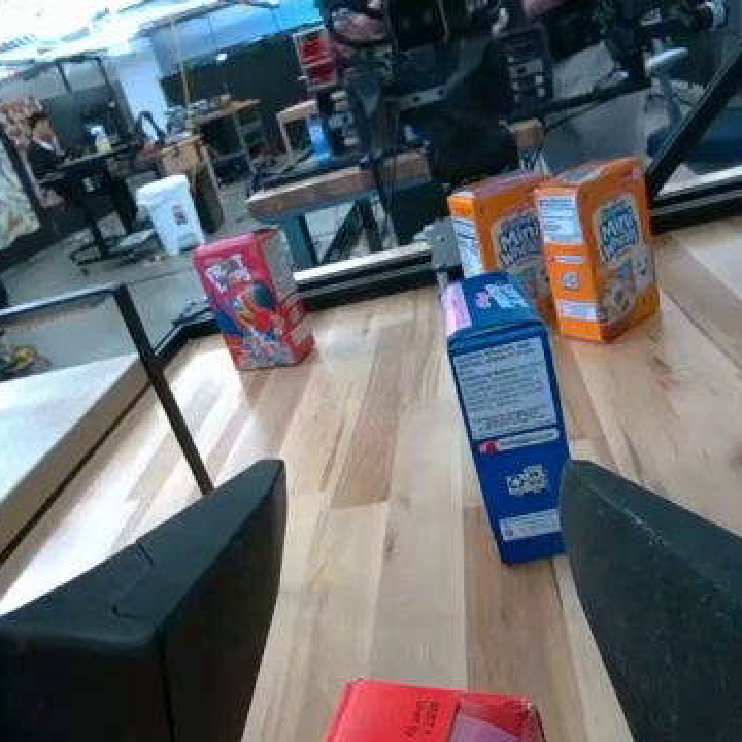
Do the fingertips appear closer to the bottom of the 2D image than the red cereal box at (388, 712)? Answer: no
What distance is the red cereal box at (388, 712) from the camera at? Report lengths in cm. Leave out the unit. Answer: 13
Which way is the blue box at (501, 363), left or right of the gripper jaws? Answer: right
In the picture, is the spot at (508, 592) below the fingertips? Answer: yes
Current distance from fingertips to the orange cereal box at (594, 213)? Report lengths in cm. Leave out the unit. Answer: 41
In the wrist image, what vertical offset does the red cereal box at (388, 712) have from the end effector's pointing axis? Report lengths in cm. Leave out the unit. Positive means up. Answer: -5
